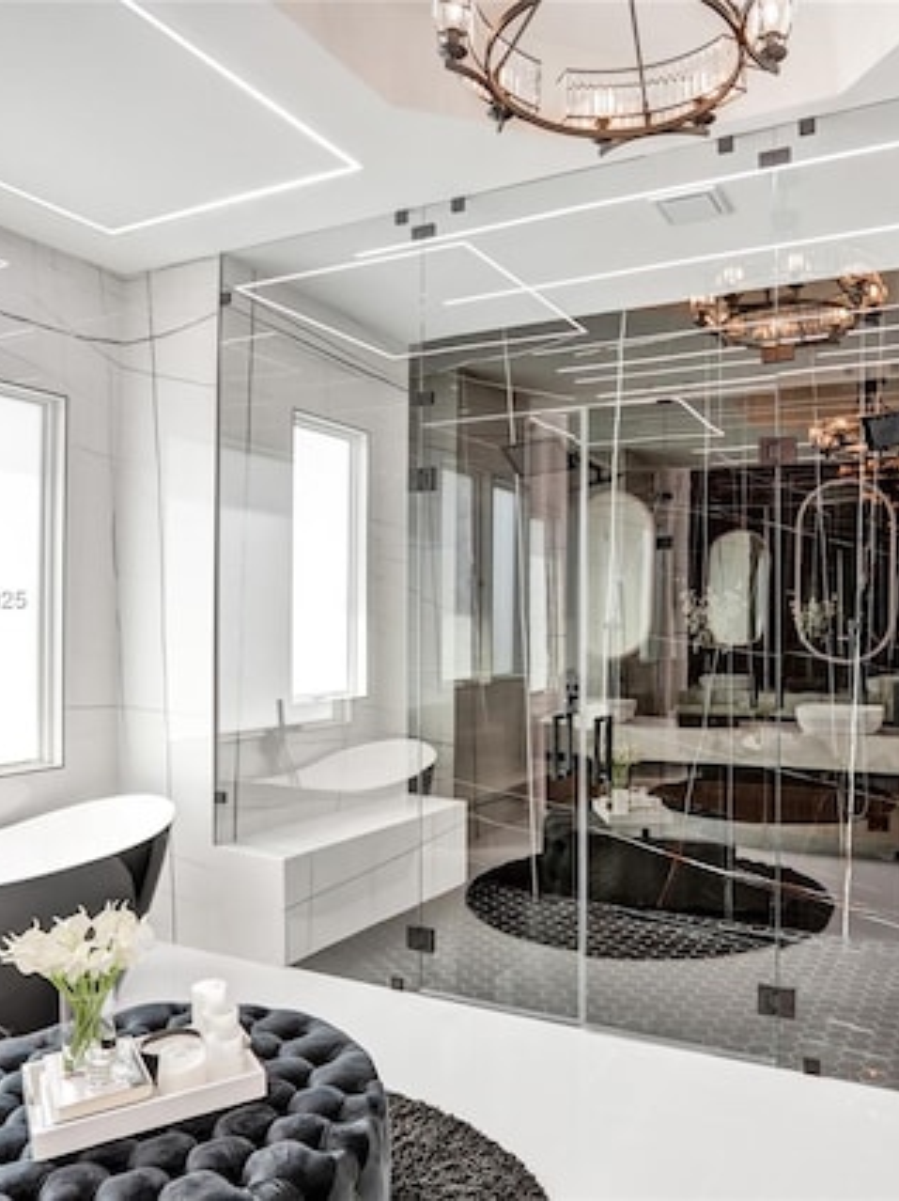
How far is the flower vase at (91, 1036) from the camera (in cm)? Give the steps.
Endpoints: (89, 979), (85, 1082)
Physical size: about 22.4 cm
Apparent size = sqrt((89 - 85)^2 + (1082 - 979)^2) = 103 px
Focal length: about 940 px
Distance = focal length * physical size / apparent size = 940 * 22.4 / 103 = 204.4 cm
